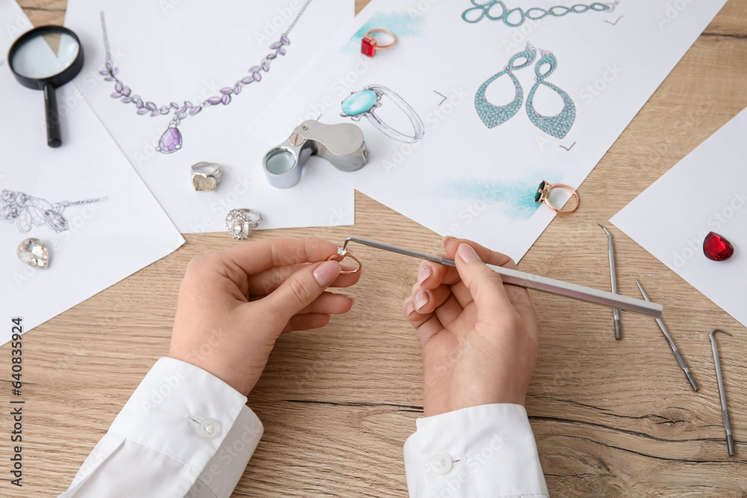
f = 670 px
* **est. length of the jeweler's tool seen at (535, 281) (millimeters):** 190
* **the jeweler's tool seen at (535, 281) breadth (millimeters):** 8
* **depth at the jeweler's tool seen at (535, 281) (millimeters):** 394
